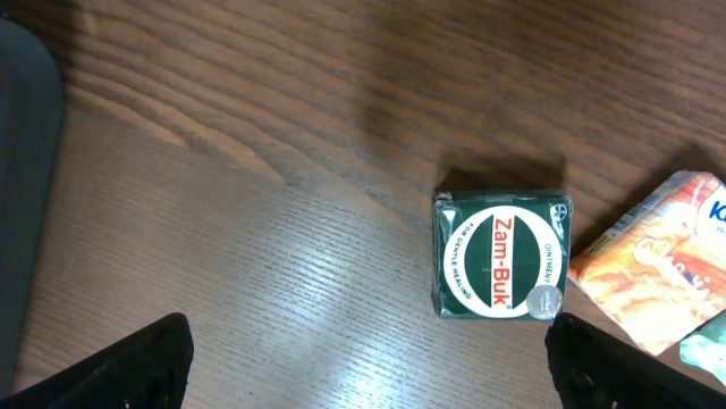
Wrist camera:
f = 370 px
(1) Nudging the green Zam-Buk box seen at (500, 228) so it sits further from the image's vertical centre line means moving it which way, right or left?
Options: left | right
Solution: right
(2) After exchanging the two side halves of this picture, would the right half contain the orange packet seen at (649, 272)?
Options: yes | no
Solution: no
